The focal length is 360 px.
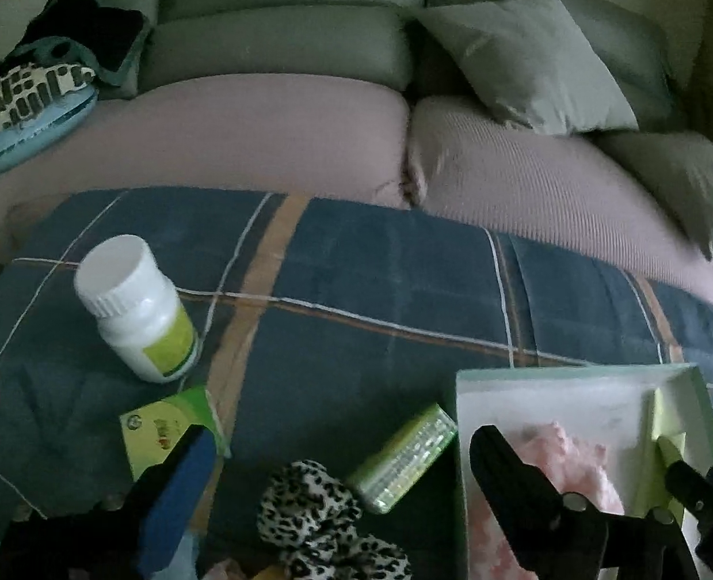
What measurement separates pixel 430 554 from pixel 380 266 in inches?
8.65

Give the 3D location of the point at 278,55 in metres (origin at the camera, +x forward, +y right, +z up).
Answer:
(0.712, -0.179, 0.583)

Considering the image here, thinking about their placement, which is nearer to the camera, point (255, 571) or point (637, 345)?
point (255, 571)

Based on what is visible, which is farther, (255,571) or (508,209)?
(508,209)

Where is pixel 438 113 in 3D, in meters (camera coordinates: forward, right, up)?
(0.650, 0.169, 0.367)

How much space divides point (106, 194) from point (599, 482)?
0.573 m

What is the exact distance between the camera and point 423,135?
0.574m

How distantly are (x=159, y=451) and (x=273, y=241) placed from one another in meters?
0.199

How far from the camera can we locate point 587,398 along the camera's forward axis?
22.5cm

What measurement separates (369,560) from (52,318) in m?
0.316

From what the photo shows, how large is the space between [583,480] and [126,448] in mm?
277

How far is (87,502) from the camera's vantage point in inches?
5.82

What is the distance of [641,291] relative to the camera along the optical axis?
327 mm

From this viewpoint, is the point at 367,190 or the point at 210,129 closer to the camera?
the point at 367,190

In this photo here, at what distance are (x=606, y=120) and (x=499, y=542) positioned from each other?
82.3 centimetres

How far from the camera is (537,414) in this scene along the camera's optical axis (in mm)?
215

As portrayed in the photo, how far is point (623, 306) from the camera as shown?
302 mm

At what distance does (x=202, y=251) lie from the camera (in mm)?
298

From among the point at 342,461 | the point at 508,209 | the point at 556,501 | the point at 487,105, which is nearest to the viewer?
the point at 556,501

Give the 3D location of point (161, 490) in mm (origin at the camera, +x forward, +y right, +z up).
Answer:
(65, -47, -47)

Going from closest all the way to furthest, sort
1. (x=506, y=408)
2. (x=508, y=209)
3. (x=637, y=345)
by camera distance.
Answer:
(x=506, y=408) → (x=637, y=345) → (x=508, y=209)

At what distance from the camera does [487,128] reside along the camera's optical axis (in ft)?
1.839

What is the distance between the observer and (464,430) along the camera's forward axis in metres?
0.207
